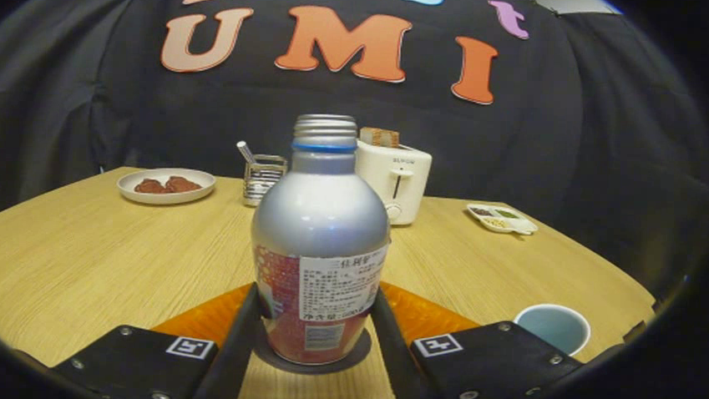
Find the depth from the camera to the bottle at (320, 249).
About 9.7 centimetres
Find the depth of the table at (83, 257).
About 20.0 centimetres
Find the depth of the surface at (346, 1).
About 58.4 centimetres
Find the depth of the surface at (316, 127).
About 10.1 centimetres
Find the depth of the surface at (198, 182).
About 51.9 centimetres
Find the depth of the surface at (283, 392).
About 14.3 centimetres
